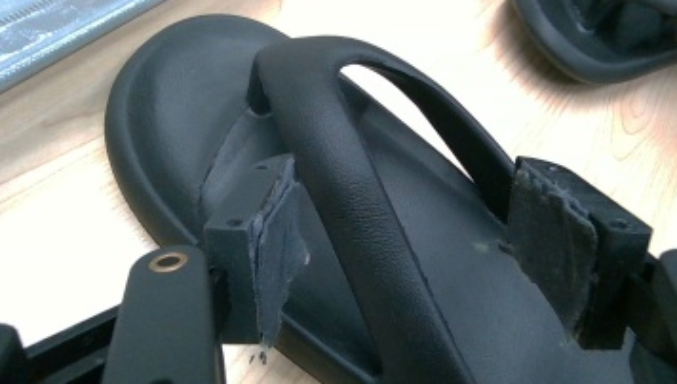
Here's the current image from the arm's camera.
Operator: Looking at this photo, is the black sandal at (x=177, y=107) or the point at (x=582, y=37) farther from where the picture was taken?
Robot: The point at (x=582, y=37), I'd say.
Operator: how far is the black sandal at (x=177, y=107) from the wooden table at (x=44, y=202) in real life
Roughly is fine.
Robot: They're about 0.06 meters apart.
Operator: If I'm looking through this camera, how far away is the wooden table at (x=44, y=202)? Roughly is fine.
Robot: 0.17 meters.
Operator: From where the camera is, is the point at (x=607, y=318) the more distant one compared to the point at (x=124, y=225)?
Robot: No.
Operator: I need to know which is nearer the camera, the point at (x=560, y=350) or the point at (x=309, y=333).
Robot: Looks like the point at (x=309, y=333).
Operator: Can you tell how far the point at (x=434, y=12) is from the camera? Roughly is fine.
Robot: About 0.27 meters from the camera.
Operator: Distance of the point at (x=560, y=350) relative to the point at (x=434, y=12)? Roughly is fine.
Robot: Close to 0.22 meters.
